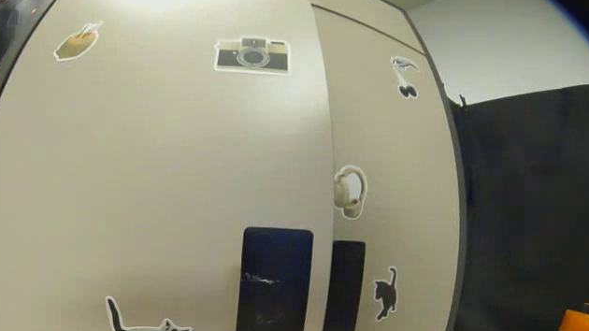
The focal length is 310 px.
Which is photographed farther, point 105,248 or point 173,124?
point 173,124

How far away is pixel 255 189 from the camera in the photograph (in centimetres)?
14.9

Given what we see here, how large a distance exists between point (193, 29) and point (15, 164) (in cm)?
15.4

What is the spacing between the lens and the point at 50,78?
5.79 inches

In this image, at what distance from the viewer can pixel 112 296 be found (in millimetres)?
113

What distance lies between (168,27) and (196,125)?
0.098 metres

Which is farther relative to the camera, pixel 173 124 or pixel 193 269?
pixel 173 124

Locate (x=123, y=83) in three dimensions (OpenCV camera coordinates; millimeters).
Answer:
(-97, -63, 156)

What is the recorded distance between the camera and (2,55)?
1.271 feet

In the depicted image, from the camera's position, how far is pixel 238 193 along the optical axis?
0.480ft

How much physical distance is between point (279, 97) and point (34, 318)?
0.665 ft

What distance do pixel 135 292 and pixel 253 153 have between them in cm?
10.1

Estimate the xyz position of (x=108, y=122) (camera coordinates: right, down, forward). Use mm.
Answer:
(-100, -33, 145)

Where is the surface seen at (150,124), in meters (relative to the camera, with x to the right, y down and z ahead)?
(-0.076, -0.028, 0.149)

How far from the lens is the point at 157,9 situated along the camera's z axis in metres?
0.186

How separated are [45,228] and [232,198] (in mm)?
105

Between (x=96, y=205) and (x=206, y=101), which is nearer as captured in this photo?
(x=96, y=205)

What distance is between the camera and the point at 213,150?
0.152 m

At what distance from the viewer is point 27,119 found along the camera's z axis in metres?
0.133

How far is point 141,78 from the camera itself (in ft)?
0.523
